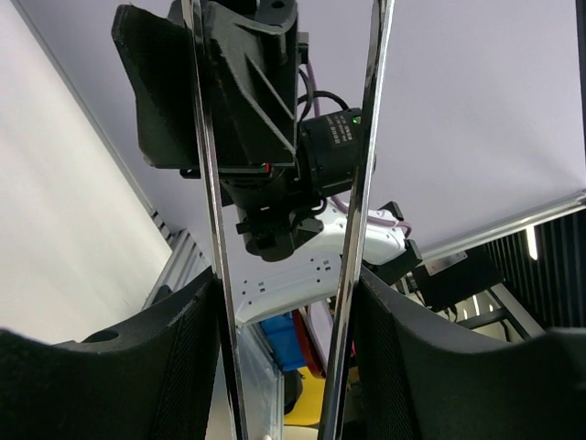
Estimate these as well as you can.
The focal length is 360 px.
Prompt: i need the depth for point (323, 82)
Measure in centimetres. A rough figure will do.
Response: roughly 71 centimetres

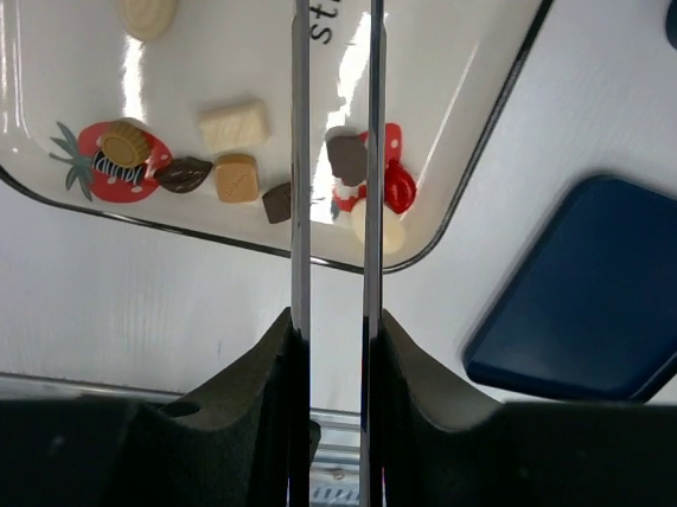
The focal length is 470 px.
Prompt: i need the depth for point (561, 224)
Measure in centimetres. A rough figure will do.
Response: roughly 30 centimetres

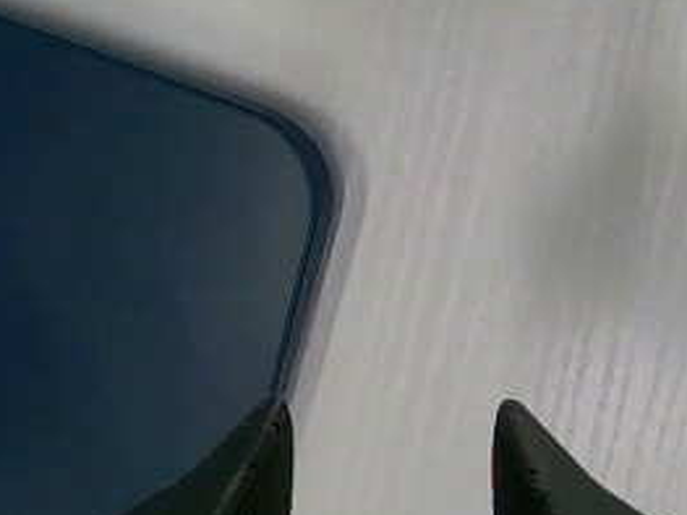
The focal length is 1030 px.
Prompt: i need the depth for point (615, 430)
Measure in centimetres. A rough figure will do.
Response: roughly 23 centimetres

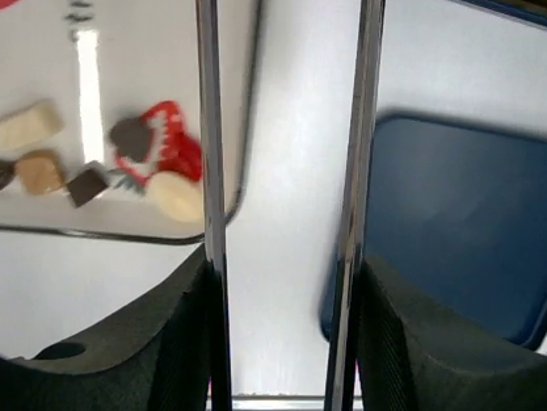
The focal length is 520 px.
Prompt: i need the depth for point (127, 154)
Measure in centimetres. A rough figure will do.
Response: roughly 31 centimetres

